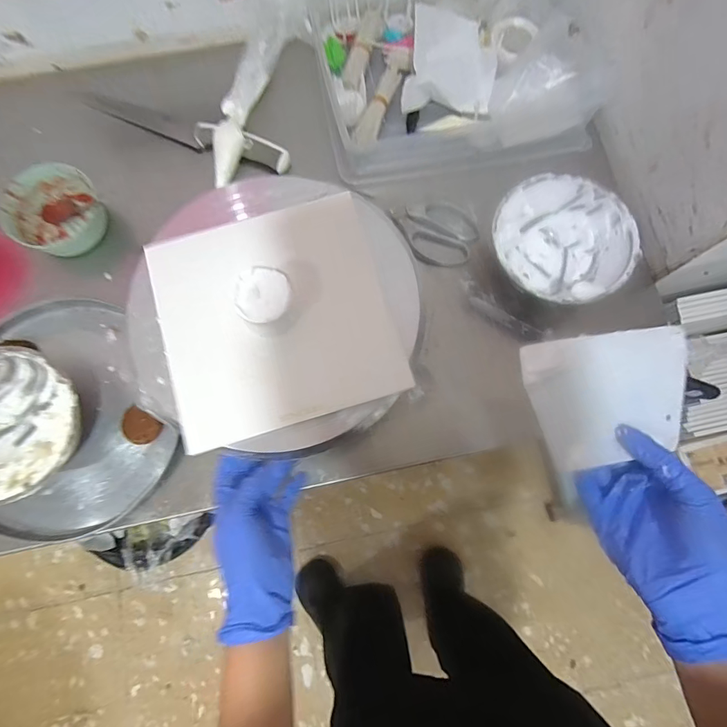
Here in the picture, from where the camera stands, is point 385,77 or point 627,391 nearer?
point 627,391

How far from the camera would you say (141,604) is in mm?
1134

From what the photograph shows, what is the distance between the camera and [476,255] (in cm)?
57.7

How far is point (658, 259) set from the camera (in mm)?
566

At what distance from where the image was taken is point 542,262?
0.575m

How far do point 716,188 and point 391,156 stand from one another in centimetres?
38.3

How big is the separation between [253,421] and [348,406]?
0.293 ft

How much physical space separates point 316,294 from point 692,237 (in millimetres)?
450

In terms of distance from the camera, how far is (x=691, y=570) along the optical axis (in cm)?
25.0

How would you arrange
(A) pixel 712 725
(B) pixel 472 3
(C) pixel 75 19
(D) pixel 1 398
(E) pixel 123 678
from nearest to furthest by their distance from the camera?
(A) pixel 712 725
(D) pixel 1 398
(C) pixel 75 19
(B) pixel 472 3
(E) pixel 123 678

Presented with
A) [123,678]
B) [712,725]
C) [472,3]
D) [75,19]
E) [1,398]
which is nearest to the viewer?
[712,725]

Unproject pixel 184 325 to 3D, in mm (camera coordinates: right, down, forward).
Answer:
(-173, -36, 407)

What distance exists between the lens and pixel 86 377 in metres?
0.540

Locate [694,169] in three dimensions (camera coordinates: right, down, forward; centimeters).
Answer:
(37.3, -21.7, 48.8)

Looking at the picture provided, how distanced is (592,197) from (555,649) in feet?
3.768

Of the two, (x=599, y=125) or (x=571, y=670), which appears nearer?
(x=599, y=125)

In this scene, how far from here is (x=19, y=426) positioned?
51.6 centimetres

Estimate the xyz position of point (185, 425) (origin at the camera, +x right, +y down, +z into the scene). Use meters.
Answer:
(-0.163, 0.058, 0.381)

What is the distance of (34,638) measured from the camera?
1098mm

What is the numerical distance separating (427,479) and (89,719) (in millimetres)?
1088

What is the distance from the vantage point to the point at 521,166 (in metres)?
0.620

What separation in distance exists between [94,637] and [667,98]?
1.600m

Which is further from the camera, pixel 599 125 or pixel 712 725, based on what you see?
pixel 599 125
